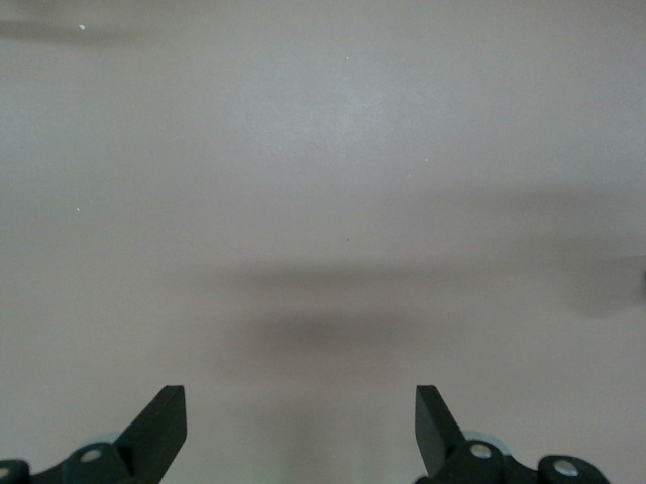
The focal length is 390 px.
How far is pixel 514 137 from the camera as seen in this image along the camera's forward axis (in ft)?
1.731

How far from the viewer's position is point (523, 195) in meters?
0.543

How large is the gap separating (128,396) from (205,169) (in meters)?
0.385

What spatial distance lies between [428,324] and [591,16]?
1.505 feet

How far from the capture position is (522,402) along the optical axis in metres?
0.602

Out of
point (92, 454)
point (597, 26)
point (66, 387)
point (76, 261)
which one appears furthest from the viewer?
point (66, 387)

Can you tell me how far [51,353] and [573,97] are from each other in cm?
84.9

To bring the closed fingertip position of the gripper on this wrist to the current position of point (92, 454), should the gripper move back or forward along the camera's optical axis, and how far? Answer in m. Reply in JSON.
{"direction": "back", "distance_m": 0.061}

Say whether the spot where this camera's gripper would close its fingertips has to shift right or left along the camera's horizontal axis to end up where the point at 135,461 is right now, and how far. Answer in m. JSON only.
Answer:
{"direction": "left", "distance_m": 0.046}

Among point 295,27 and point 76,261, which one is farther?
point 76,261

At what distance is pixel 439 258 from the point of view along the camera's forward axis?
56.3 centimetres

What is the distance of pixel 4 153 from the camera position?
552 mm

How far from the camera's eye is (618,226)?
54.6 cm

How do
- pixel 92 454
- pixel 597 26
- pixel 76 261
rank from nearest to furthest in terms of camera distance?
pixel 92 454
pixel 597 26
pixel 76 261

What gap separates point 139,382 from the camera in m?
0.615

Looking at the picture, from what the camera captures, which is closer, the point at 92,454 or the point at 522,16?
the point at 92,454

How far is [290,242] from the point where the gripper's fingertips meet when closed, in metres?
0.409

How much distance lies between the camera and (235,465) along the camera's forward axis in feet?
2.098

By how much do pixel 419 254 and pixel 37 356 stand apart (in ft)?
2.008

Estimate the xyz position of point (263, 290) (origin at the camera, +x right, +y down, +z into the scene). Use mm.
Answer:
(-92, 66, 580)

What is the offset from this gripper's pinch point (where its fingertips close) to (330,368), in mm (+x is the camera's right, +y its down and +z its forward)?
(17, 126, 437)

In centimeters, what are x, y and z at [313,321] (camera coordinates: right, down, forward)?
(-1.9, 11.2, 58.7)

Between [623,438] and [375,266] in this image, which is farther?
[623,438]

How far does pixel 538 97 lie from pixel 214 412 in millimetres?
663

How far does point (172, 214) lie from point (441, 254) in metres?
0.392

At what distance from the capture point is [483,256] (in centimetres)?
56.1

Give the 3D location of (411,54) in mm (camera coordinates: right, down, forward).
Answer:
(112, -252, 511)
